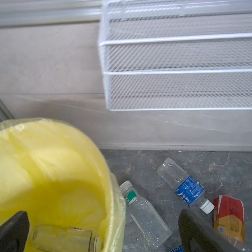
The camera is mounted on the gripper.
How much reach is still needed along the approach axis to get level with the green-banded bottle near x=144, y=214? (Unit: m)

Projected onto the approach axis, the distance from the fingertips to the green-banded bottle near x=144, y=214 comes to 0.205 m.

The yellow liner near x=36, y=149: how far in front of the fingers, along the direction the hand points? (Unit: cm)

The fingertips would draw even with the yellow liner near x=36, y=149 after a forward move of 21.3 cm.

